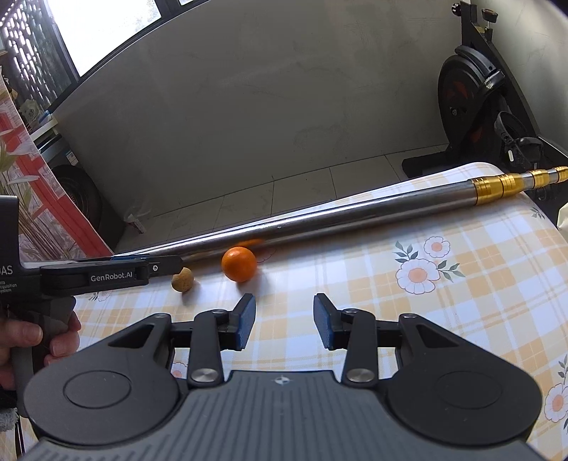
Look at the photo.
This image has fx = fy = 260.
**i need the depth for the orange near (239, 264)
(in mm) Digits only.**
261

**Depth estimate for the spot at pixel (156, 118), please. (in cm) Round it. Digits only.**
115

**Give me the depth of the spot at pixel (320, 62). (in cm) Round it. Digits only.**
96

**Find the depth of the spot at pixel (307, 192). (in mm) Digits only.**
1224

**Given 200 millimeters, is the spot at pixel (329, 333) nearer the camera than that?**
yes

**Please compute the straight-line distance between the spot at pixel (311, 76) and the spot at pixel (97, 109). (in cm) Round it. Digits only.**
115

